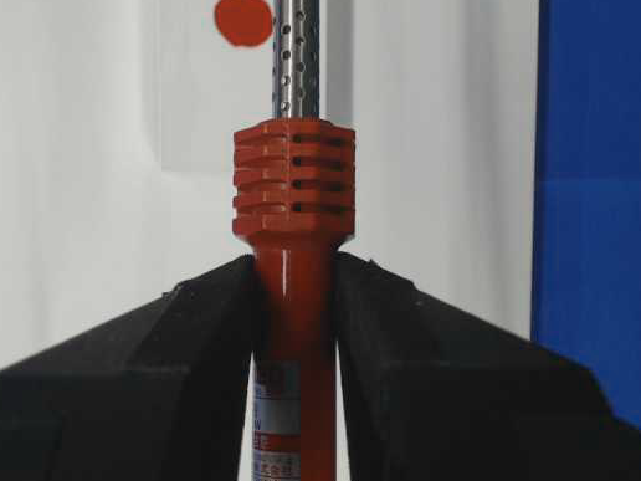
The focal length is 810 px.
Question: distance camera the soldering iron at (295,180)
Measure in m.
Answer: 0.150

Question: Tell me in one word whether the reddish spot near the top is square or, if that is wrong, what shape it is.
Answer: Round

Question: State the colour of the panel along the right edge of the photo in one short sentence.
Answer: The panel along the right edge is blue.

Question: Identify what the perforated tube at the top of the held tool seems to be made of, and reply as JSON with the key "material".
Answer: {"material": "metal"}

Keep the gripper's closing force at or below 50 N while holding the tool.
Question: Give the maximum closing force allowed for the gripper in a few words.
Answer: 50 N at most

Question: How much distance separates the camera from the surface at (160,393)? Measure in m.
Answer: 0.077

